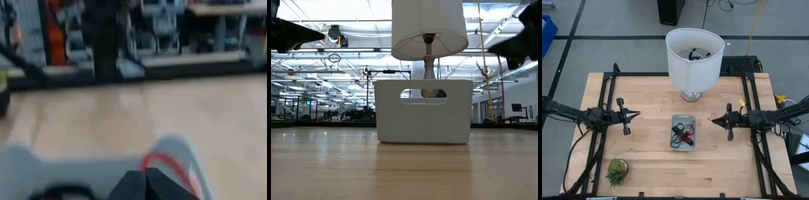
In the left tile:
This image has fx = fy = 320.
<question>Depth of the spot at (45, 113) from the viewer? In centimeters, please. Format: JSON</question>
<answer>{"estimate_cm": 57.9}</answer>
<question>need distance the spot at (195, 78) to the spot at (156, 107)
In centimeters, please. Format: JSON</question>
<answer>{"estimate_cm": 18.3}</answer>
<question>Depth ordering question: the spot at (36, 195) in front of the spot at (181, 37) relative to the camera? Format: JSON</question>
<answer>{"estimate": true}</answer>
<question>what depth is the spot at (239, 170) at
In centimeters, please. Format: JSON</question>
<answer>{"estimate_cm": 41.1}</answer>
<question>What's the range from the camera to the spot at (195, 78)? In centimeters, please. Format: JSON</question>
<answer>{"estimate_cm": 73.4}</answer>
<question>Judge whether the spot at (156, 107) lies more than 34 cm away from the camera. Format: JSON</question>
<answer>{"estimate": true}</answer>
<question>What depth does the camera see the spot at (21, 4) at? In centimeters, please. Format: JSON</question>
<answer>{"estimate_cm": 252.8}</answer>
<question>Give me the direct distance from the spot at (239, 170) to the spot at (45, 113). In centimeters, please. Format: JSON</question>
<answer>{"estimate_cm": 34.5}</answer>
